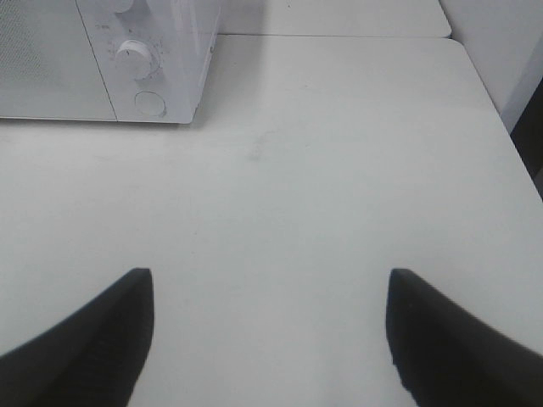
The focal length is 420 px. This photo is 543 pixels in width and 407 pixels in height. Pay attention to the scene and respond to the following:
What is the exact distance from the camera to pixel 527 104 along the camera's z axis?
57.7 cm

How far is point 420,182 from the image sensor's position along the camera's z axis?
1.553 feet

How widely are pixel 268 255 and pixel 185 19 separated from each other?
10.68 inches

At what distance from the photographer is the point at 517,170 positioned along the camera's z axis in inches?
19.17

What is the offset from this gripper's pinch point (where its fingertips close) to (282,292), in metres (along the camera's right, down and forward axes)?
(0.010, 0.064, 0.260)

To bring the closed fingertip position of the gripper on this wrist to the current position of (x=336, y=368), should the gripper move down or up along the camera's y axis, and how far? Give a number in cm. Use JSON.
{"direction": "down", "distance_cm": 11.1}

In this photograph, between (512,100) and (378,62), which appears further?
(378,62)

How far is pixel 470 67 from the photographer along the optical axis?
2.078 feet

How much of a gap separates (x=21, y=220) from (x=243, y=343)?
0.872ft

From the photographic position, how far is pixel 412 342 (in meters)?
0.104

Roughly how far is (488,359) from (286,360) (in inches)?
11.28

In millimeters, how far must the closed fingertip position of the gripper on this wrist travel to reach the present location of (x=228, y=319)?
260

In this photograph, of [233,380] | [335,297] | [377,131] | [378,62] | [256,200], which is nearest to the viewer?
[233,380]

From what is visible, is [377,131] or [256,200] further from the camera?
[377,131]

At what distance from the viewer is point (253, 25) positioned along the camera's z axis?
2.363ft

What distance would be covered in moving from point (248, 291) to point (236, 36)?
463 mm

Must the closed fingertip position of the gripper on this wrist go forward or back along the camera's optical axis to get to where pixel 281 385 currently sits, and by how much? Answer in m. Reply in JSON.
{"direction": "forward", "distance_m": 0.207}

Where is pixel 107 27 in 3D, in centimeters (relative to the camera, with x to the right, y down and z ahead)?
(-16.6, -16.2, 43.3)

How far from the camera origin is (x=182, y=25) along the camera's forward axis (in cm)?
45.6

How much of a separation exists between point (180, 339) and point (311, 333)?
4.30 inches

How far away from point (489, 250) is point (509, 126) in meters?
0.275

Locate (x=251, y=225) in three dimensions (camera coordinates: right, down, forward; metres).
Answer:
(-0.021, 0.040, 0.432)

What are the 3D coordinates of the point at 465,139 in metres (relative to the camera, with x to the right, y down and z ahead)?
(0.237, -0.059, 0.523)

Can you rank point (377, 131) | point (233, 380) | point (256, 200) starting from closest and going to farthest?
point (233, 380), point (256, 200), point (377, 131)

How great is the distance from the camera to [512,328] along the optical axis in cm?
35.9

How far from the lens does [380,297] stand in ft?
1.240

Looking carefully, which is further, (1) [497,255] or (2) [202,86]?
(2) [202,86]
